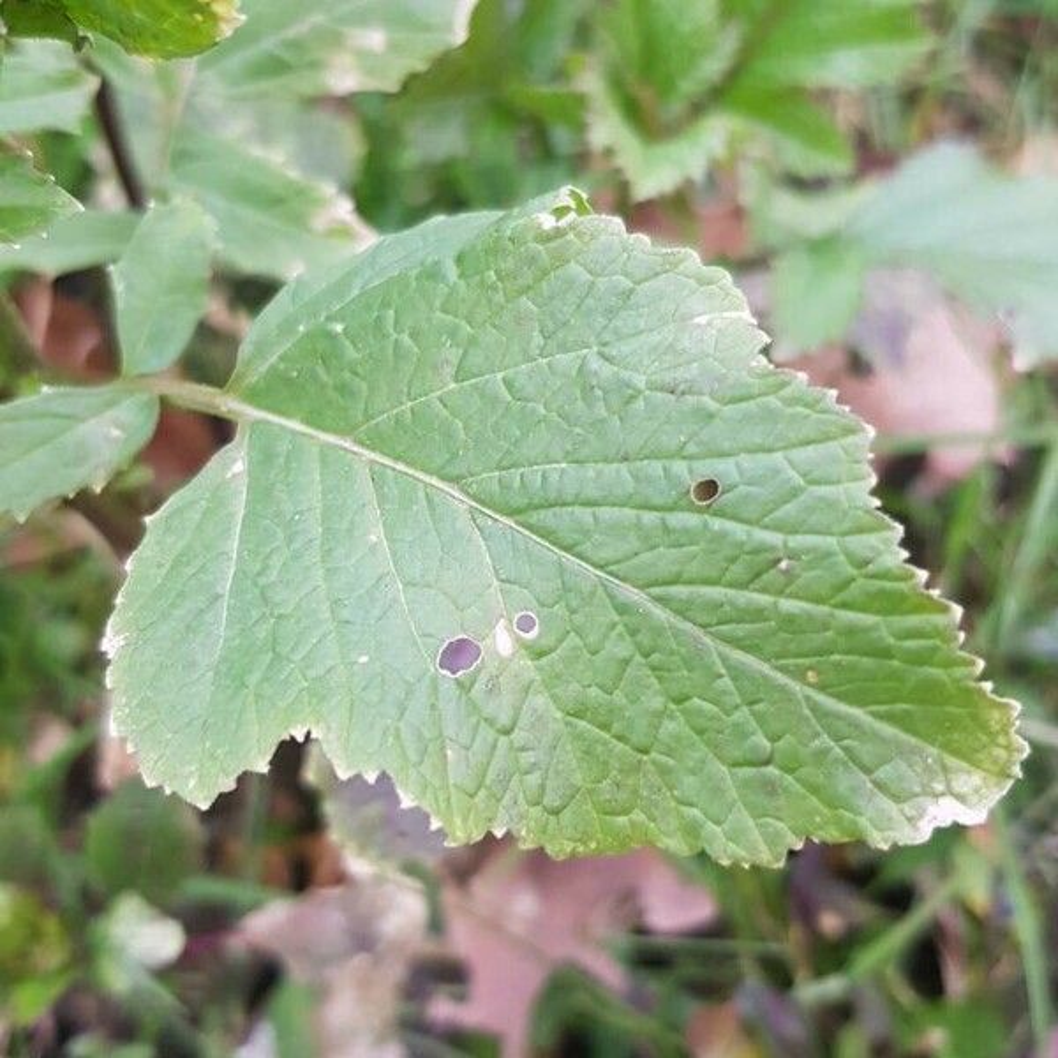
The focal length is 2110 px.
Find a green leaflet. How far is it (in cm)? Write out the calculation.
Position in the image: (556, 561)
Endpoints: (210, 469), (1007, 709)
Apparent span = √((1007 - 210)² + (709 - 469)²) = 832 px
Actual span ≈ 8.0 cm
Distance = focal length × actual span / apparent span = 2110 × 8.0 / 832 = 20.3 cm
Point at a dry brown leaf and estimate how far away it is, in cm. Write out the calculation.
Position in the image: (919, 371)
Endpoints: (868, 283), (979, 461)
Apparent span = √((979 - 868)² + (461 - 283)²) = 210 px
Actual span ≈ 3.4 cm
Distance = focal length × actual span / apparent span = 2110 × 3.4 / 210 = 34.2 cm
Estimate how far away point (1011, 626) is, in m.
0.322
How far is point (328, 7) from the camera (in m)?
0.252
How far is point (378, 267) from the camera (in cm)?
21.7
